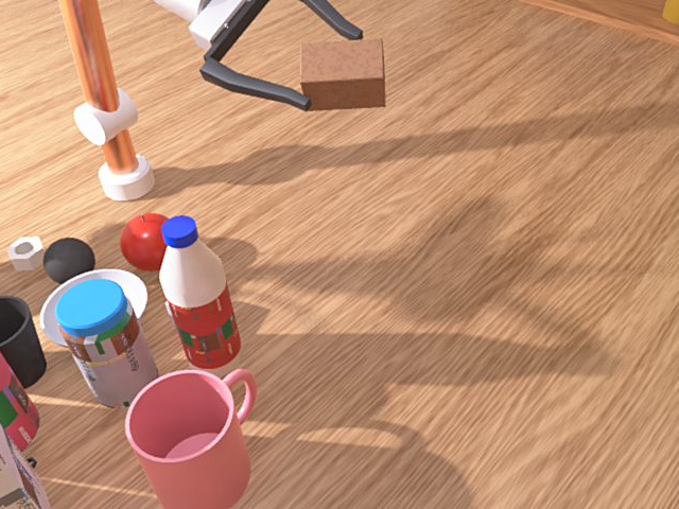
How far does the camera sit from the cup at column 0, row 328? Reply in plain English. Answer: 700 millimetres or so.
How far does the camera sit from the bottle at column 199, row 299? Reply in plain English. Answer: 613 millimetres or so.
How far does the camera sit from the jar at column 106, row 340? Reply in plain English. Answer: 599 millimetres or so.
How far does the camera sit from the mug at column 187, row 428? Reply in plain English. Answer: 629 millimetres or so.
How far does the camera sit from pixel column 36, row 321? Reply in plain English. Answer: 763 millimetres or so.
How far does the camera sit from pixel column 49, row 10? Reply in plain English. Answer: 1397 millimetres or so.
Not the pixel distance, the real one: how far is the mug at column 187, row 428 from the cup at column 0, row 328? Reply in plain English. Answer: About 238 millimetres.
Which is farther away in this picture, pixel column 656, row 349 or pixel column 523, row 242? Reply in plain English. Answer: Farther: pixel column 523, row 242
